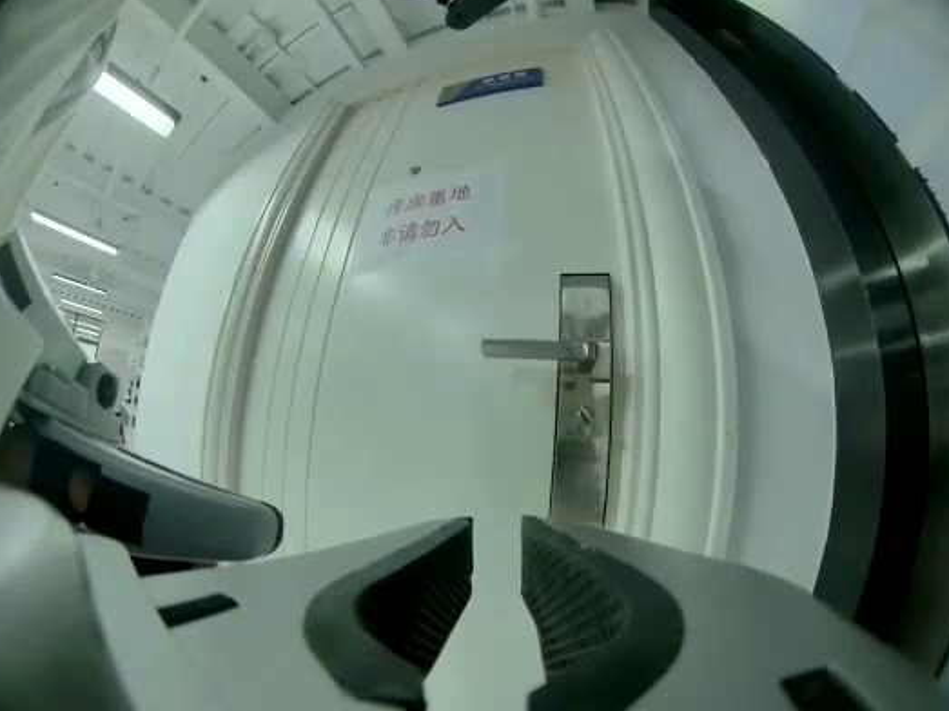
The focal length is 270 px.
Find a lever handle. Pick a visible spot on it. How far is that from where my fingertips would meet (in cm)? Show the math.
Where the fingertips would meet: at (477, 517), depth ≈ 10.7 cm
Lever handle: at (534, 352), depth ≈ 31.1 cm
Forward = object depth − fingertip depth = 31.1 − 10.7 = 20.4 cm
Right of the fingertips ≈ 5.3 cm
Down from the fingertips ≈ -9.4 cm
Straight-line distance = √(forward² + right² + down²) = √(20.4² + 5.3² + (-9.4)²) = 23.1 cm
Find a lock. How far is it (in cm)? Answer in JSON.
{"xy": [588, 418], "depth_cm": 32.6}
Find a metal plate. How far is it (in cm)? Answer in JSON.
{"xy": [585, 479], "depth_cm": 31.7}
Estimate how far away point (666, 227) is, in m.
0.29
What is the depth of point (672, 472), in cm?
25.9
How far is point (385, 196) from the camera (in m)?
0.50
